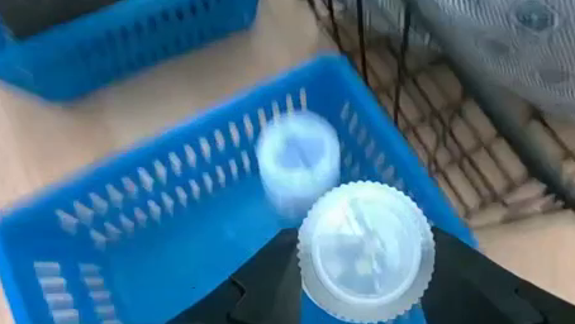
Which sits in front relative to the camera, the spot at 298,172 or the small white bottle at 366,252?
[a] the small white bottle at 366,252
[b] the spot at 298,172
a

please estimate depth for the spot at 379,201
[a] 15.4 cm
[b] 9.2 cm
b

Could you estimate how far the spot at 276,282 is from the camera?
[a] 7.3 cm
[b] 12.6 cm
a

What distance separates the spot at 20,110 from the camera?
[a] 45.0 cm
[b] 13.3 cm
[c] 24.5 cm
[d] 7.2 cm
c

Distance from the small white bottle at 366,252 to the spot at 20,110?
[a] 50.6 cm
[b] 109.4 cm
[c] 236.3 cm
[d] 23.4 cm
d

